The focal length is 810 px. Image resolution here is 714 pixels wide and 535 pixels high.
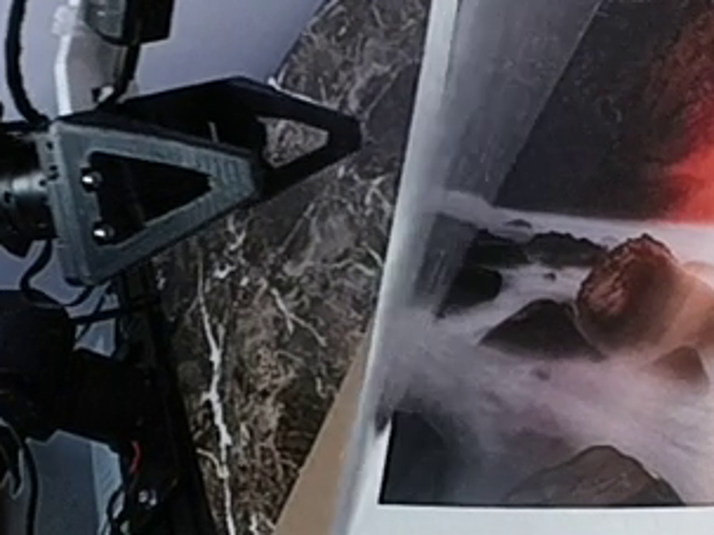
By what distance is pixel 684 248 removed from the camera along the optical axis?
0.925 ft

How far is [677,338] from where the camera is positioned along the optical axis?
10.64 inches

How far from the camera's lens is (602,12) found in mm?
364

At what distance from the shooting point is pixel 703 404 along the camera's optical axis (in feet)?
0.825

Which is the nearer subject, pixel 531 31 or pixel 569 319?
pixel 569 319

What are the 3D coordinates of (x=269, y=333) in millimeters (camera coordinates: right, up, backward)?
(-53, -40, -492)

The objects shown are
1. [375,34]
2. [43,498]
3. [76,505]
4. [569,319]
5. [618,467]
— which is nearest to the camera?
[618,467]

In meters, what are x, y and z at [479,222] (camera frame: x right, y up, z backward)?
(0.057, 0.021, -0.376)

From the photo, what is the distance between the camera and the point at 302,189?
20.87 inches

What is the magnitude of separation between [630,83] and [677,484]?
0.570 ft

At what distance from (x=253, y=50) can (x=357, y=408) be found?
40.2 cm

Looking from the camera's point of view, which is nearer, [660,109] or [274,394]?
[660,109]

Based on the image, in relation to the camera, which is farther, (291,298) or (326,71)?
(326,71)

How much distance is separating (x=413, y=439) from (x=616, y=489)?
0.110 m

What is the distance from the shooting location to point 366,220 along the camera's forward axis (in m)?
0.456

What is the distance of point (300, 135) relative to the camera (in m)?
0.400

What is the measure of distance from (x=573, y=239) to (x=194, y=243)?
1.242 ft

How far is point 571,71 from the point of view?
36.7cm

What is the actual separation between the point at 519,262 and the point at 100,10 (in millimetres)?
209

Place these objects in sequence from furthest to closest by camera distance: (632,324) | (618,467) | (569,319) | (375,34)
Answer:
(375,34), (569,319), (632,324), (618,467)

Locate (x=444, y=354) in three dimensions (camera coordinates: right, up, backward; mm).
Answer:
(39, -39, -359)

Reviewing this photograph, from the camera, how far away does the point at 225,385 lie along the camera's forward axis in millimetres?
510
